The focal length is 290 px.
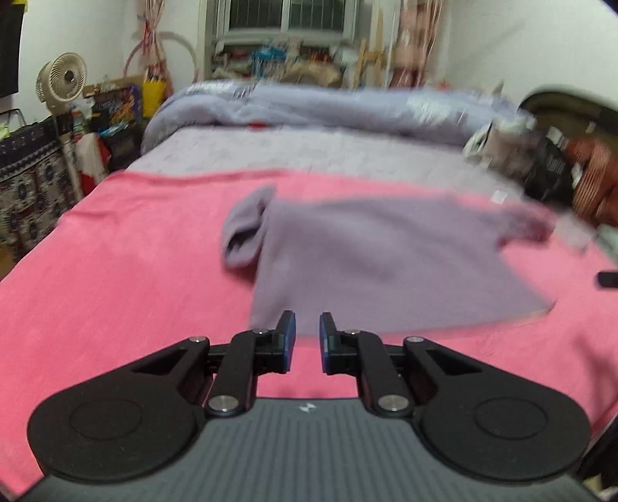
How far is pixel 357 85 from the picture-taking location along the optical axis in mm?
2179

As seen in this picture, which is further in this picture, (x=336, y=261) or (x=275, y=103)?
(x=275, y=103)

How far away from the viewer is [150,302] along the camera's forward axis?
255mm

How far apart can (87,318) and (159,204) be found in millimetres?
267

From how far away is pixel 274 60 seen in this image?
2.503 metres

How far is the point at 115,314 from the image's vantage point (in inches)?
9.17

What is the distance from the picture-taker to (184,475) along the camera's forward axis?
0.036 meters

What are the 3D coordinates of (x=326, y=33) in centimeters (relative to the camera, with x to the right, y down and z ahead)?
(17.6, -240.0, 249.9)

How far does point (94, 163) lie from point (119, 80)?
785 millimetres

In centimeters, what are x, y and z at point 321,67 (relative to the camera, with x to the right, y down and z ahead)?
(7.5, -120.9, 161.8)

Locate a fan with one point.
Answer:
(62, 79)

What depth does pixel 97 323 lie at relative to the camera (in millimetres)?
218

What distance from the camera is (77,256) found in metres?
0.290

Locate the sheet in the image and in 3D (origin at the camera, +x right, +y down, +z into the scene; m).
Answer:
(116, 270), at (-0.230, 0.023, 0.286)

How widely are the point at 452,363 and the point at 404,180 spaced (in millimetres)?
660

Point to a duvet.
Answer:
(328, 104)

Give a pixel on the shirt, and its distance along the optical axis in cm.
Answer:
(386, 263), 31.2 cm

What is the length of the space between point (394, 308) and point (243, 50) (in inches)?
125.54

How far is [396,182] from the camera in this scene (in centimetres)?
66.2

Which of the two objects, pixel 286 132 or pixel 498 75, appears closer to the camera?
pixel 286 132

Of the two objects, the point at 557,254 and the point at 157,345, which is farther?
the point at 557,254
